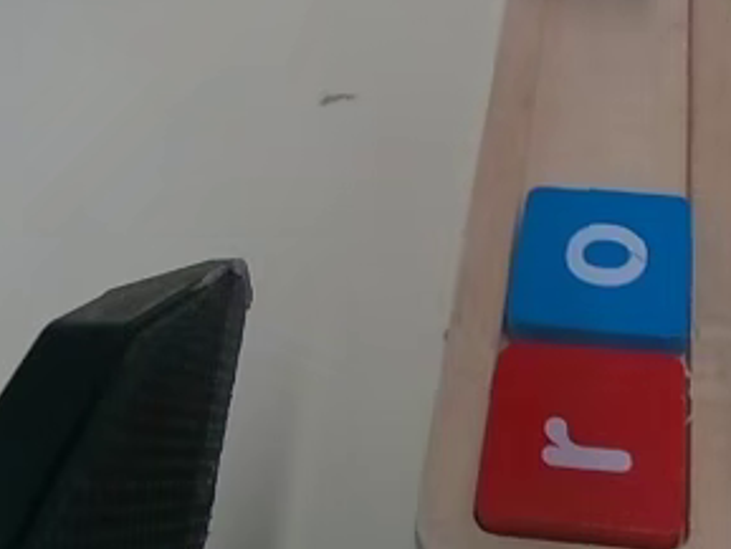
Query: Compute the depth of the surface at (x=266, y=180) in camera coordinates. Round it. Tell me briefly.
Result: The surface at (x=266, y=180) lies at roughly 8 inches from the camera.
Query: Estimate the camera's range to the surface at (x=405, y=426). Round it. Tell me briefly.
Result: The depth of the surface at (x=405, y=426) is 7 inches.
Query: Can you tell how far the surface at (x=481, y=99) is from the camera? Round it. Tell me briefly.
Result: The surface at (x=481, y=99) appears at a camera distance of 8 inches.
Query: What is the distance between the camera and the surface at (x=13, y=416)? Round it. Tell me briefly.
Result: The distance from the camera to the surface at (x=13, y=416) is 3 inches.
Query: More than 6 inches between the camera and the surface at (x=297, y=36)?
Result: yes
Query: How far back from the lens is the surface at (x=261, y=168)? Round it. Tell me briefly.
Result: The distance from the camera to the surface at (x=261, y=168) is 8 inches.
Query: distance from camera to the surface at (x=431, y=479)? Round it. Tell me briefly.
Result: From the lens, the surface at (x=431, y=479) is about 6 inches away.
